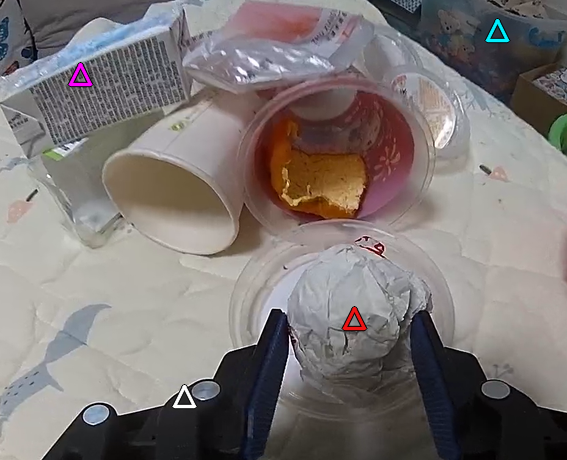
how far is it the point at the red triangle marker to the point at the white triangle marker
54 millimeters
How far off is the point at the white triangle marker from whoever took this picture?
79 millimeters
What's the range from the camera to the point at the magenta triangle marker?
154 millimeters
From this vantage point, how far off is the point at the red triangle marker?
107 millimeters
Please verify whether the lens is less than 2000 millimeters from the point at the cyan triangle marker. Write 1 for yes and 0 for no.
1
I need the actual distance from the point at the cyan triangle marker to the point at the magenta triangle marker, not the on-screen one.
953 millimeters
